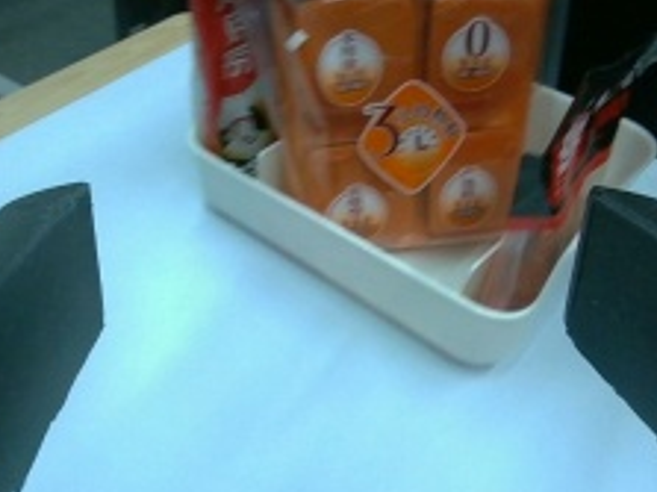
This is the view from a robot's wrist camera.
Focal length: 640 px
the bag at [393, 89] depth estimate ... 33.5 cm.
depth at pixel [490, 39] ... 33.5 cm.
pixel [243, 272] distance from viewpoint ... 37.4 cm.
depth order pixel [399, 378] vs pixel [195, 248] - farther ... Pixel [195, 248].
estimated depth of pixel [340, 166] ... 34.3 cm.
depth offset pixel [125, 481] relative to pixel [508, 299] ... -4.5 cm.
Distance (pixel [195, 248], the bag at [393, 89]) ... 14.9 cm.
